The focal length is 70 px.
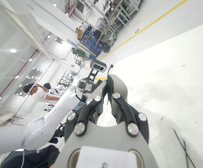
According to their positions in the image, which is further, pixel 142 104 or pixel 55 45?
pixel 55 45

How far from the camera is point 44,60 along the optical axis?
5.789 metres

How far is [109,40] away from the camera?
12.307 ft

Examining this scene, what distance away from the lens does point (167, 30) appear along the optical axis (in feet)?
4.039

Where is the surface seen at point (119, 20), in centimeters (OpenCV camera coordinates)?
(53.8, -261.3, 318.9)

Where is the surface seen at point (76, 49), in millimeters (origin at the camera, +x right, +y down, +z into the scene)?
(-2008, -1893, 4598)

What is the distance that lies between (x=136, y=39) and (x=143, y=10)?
4.674ft

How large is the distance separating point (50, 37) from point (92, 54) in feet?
13.501

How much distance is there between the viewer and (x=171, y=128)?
20.6 centimetres

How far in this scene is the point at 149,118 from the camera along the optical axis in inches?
10.26

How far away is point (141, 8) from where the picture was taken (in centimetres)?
271.1

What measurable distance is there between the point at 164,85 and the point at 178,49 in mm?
169

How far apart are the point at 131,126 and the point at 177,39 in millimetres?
466

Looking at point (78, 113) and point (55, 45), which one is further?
point (55, 45)

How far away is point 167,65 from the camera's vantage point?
306 millimetres

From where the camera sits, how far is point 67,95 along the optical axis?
0.355m

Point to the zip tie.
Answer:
(111, 66)

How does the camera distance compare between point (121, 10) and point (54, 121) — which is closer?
point (54, 121)
